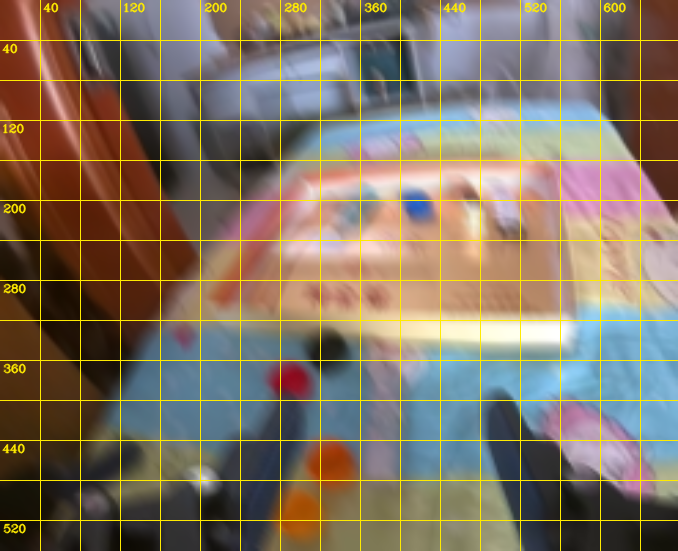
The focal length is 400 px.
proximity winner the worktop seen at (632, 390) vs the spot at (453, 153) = the worktop seen at (632, 390)
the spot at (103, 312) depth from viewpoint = 36.8cm
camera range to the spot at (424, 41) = 164.6cm
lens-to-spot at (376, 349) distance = 29.4cm
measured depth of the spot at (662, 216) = 30.8cm
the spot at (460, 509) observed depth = 18.7cm
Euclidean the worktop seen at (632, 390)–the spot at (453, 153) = 39.4cm
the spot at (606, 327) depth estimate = 24.1cm
